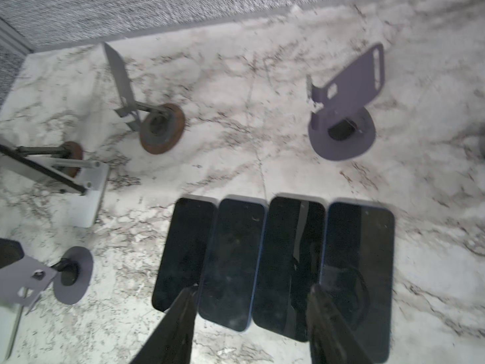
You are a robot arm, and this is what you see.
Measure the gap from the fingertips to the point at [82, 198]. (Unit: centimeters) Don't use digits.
forty-two centimetres
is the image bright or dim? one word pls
Dim
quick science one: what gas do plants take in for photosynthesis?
Carbon dioxide
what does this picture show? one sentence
A view from above of a row of four dark, phone-like slabs on a marble-patterned surface, with several small stands nearby and dark gripper fingers at the bottom.
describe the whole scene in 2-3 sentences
Four dark, phone-like rectangles lie side by side on a white marble-patterned surface with brown veining. Several small stands with round bases are around them, one purplish-grey at the upper right and the others toward the left. Dark gripper fingers poke in at the bottom edge.
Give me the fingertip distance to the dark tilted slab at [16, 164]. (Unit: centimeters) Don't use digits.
thirty-seven centimetres
